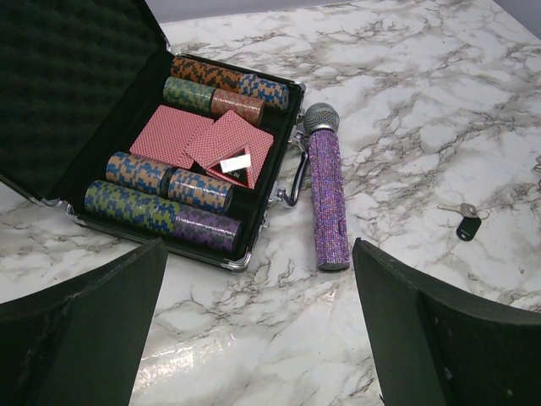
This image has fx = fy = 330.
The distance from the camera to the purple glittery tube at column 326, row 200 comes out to 39.3 cm.
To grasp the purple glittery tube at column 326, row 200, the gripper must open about 4.0 cm.
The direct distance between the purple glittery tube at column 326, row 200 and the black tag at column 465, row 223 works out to 19.8 cm.
